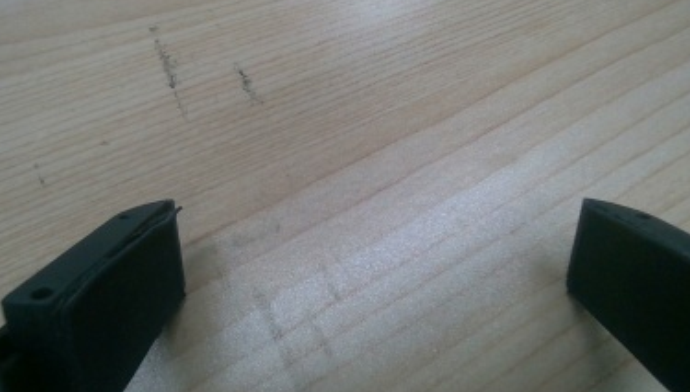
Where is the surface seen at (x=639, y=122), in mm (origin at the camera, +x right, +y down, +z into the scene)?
(87, -22, 120)

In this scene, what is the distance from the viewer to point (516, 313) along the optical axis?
96mm

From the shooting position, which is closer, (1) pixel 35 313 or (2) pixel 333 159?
(1) pixel 35 313

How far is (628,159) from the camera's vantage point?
0.375 ft

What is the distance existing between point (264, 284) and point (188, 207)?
30 mm

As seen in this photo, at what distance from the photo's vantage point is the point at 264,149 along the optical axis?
0.11m

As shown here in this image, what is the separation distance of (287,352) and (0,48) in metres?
0.14

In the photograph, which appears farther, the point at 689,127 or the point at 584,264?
the point at 689,127

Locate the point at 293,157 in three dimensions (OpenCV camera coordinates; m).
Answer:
(-0.015, -0.011, 0.113)

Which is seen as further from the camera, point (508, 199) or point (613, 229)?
point (508, 199)

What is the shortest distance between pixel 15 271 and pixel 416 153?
0.11 m

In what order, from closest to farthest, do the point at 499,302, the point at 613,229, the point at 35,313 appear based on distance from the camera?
the point at 35,313 < the point at 613,229 < the point at 499,302

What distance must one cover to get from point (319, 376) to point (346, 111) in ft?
0.24

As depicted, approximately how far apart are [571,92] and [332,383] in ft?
0.36

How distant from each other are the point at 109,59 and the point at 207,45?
1.26 inches

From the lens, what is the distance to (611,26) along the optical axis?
0.14m

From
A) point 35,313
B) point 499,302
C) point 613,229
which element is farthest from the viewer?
point 499,302

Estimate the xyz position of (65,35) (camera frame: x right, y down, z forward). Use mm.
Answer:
(-95, -55, 131)

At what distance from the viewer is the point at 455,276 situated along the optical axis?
0.324ft

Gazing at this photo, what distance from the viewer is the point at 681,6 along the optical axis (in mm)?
142

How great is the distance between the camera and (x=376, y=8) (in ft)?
0.46

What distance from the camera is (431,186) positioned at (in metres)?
0.11

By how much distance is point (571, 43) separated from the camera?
0.437ft
